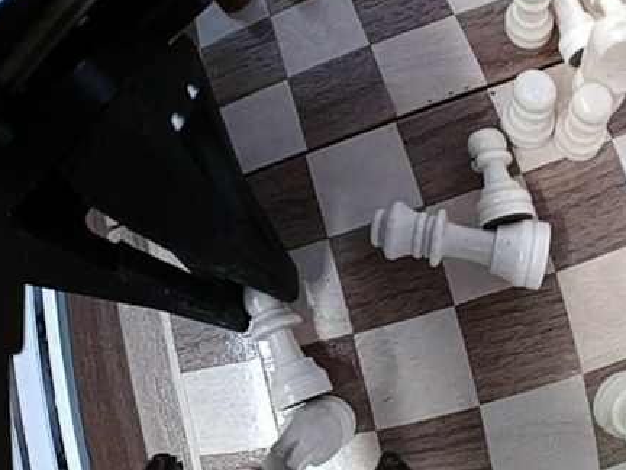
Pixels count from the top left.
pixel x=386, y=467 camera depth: 8.6 centimeters
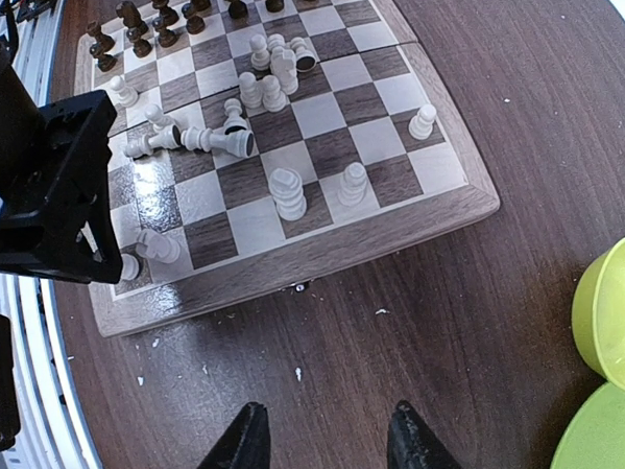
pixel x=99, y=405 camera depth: 22.0 centimeters
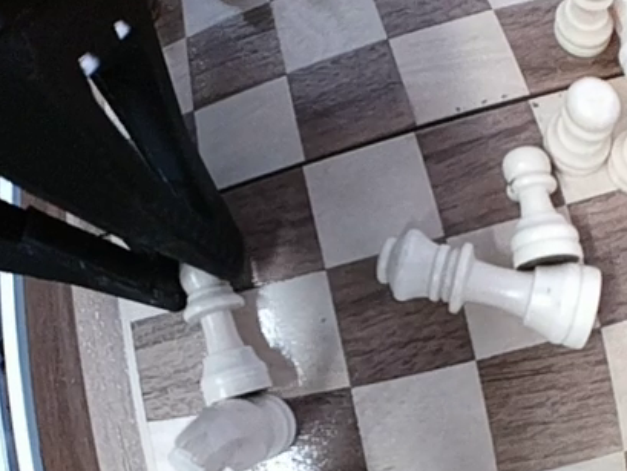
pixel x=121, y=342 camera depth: 14.4 centimeters
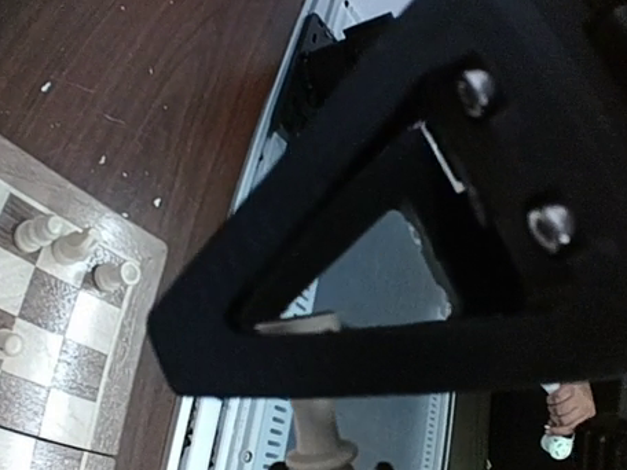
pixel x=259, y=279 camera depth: 6.9 centimeters
